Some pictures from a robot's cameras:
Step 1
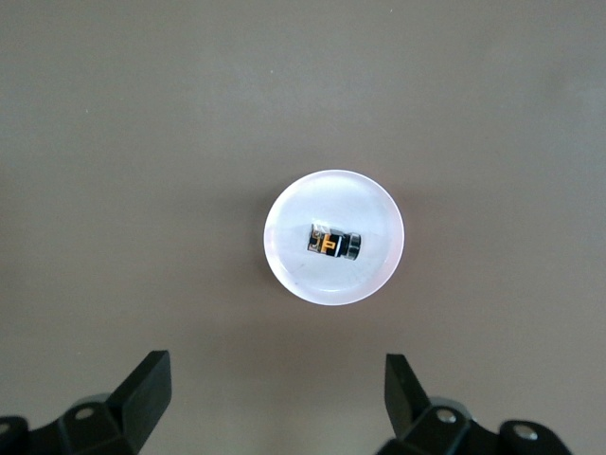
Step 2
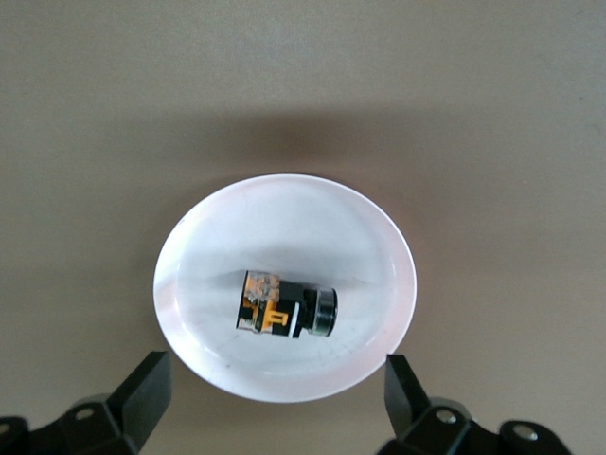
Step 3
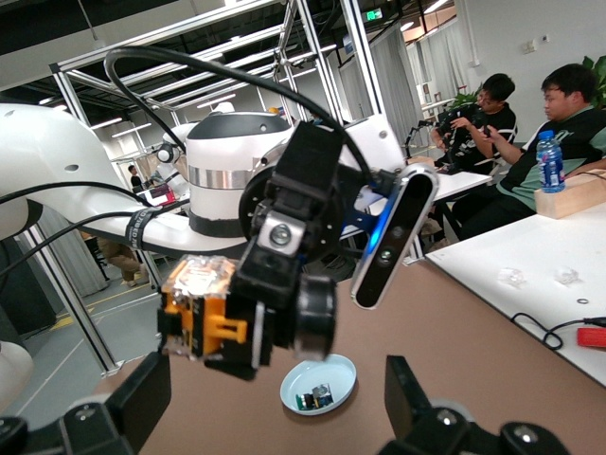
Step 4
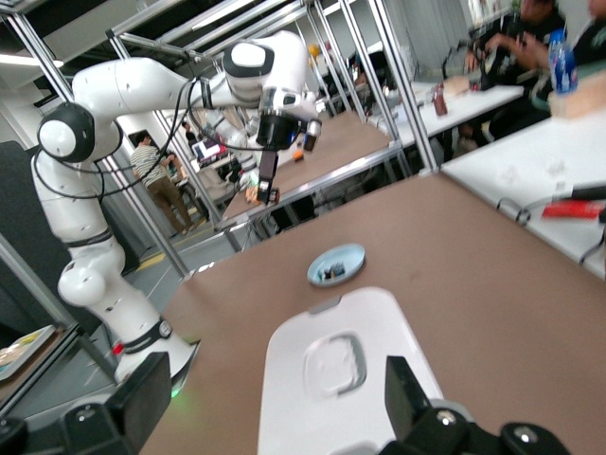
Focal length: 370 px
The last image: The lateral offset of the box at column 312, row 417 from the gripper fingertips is 0.02 meters right.
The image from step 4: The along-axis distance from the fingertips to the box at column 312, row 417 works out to 0.26 meters.
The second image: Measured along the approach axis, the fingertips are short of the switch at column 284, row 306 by 0.08 meters.
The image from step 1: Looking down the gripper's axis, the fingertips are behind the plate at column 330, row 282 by 0.35 meters.
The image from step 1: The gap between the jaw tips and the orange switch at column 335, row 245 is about 0.31 meters.
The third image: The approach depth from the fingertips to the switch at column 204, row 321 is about 0.03 meters.
